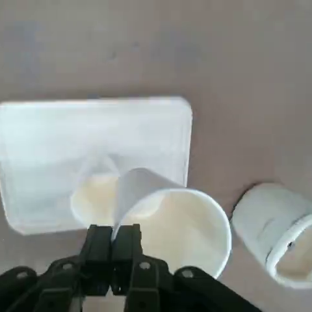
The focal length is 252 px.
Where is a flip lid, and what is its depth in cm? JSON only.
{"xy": [284, 234], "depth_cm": 36.7}
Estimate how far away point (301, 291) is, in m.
0.623
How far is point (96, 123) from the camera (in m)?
0.384
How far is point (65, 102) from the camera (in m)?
0.366
